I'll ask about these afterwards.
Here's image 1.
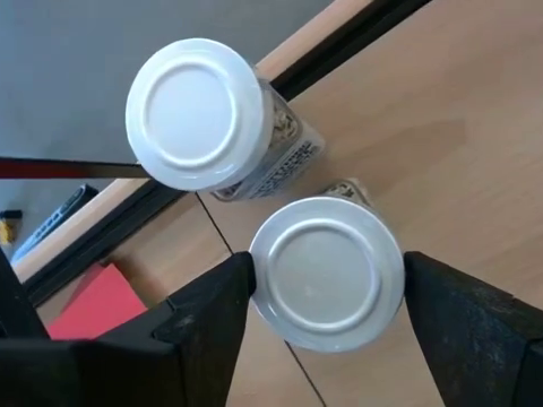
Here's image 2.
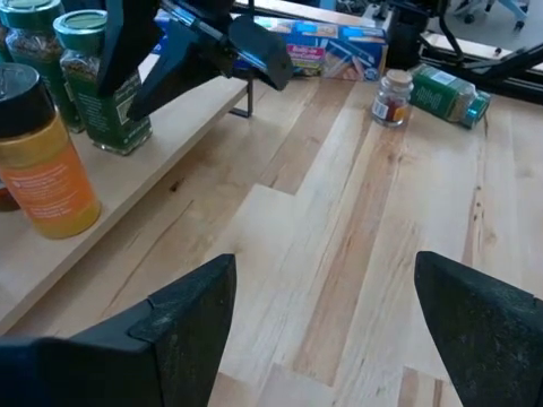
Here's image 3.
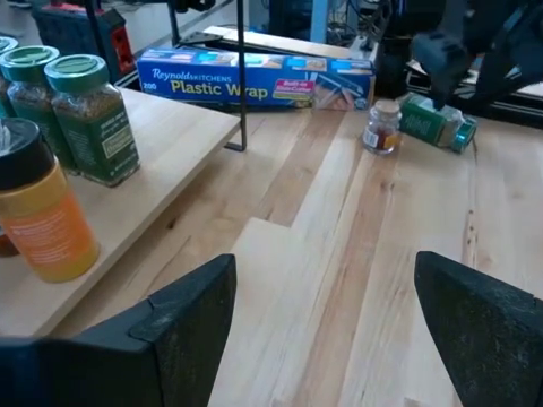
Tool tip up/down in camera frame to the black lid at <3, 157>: up
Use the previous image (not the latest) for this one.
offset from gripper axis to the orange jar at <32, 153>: left: 159 millimetres, then up: 13 millimetres
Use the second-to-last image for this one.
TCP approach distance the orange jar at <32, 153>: 110 millimetres
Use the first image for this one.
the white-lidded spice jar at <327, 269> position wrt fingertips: right: 1 millimetre, then up: 4 millimetres, then back: 6 millimetres
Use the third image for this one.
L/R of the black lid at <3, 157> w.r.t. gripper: left
